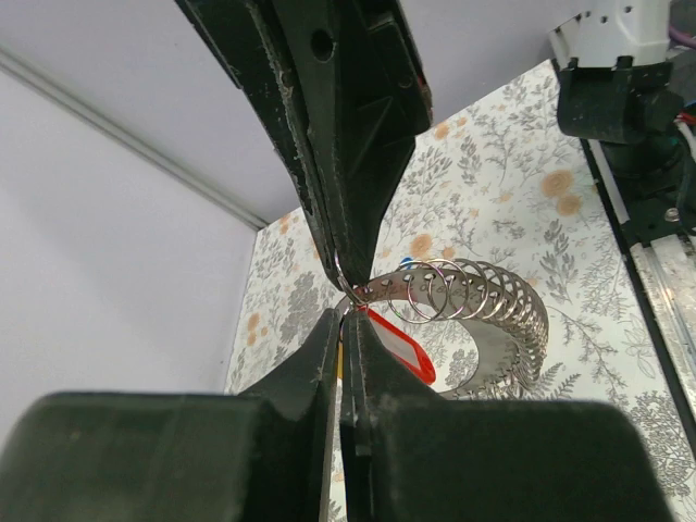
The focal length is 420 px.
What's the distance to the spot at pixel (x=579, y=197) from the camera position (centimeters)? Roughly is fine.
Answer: Somewhere near 50cm.
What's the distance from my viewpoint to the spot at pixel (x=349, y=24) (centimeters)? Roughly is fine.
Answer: The camera is 15cm from the spot at pixel (x=349, y=24).
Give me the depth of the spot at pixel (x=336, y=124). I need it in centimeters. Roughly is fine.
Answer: Its depth is about 14cm.
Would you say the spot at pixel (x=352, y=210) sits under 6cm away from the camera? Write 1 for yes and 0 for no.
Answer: 0
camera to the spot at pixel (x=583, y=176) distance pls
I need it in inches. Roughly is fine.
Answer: About 20in from the camera.
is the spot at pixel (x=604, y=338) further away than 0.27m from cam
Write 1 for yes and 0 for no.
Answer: 1
